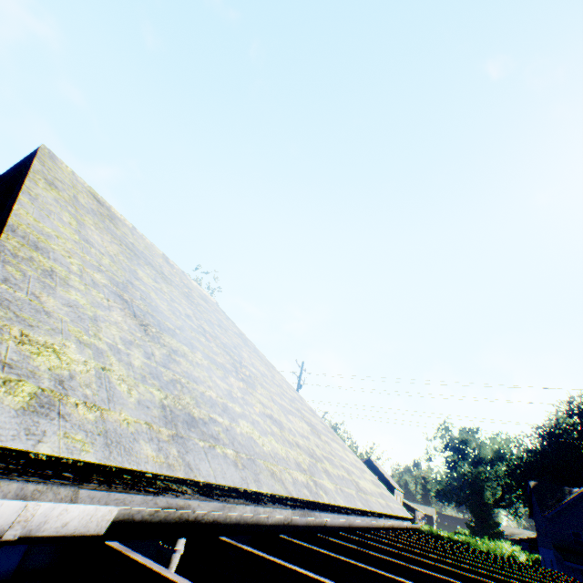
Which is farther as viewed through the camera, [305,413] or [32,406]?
[305,413]

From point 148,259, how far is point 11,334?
4645 millimetres

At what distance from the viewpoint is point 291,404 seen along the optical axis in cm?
627

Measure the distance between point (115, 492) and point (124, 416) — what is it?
342 mm

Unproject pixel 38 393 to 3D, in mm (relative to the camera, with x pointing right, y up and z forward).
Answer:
(-1051, -426, 1212)

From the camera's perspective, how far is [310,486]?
3.12m

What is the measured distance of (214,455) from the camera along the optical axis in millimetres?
1989

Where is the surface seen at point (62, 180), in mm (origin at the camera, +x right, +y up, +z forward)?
(-3699, 1787, 4707)

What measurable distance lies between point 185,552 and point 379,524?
3.74 metres

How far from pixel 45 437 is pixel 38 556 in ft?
1.90

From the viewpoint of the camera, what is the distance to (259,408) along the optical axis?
3867 millimetres

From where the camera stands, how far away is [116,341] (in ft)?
6.88

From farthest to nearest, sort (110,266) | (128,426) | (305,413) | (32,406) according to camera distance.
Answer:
(305,413)
(110,266)
(128,426)
(32,406)

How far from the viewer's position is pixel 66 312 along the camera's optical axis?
6.05 ft

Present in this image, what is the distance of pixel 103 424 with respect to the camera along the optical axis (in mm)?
1379

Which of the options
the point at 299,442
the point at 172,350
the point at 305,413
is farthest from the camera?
the point at 305,413

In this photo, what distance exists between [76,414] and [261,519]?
1291mm

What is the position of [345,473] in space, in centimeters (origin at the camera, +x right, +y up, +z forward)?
(99, -332, 533)

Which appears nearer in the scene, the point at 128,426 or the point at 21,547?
the point at 21,547

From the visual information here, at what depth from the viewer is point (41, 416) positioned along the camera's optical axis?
1.14m

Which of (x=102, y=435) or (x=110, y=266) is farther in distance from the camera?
(x=110, y=266)

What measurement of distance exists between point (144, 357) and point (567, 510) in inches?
2217

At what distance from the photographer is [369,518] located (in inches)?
189
